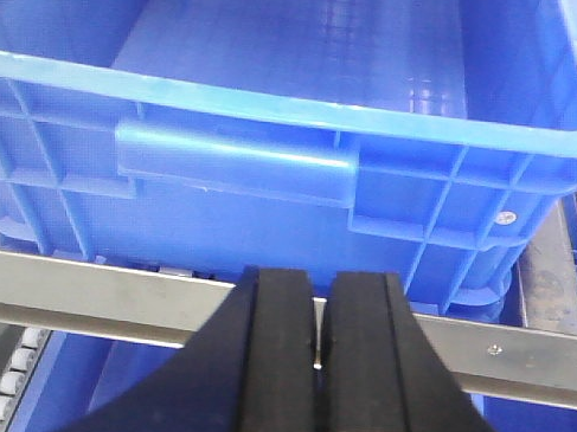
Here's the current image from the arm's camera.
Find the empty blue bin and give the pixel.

column 294, row 55

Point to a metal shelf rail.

column 82, row 289

